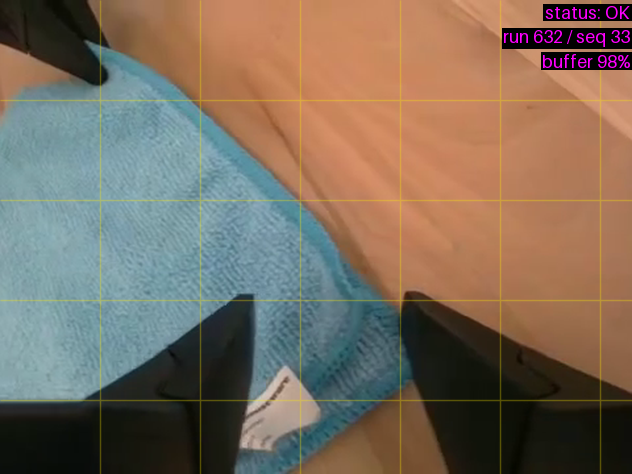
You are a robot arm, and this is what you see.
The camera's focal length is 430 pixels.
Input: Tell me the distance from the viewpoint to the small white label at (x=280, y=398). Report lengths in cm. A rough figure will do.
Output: 11 centimeters
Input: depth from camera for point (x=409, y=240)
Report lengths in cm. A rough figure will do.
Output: 11 centimeters
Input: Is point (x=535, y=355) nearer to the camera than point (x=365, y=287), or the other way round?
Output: point (x=535, y=355)
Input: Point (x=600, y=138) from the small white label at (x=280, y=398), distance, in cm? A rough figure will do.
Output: 10 centimeters
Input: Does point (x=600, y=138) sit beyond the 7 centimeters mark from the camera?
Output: yes
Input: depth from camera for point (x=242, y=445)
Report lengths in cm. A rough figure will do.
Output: 11 centimeters
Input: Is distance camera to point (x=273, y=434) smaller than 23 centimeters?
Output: yes
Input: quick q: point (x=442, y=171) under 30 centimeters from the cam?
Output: yes
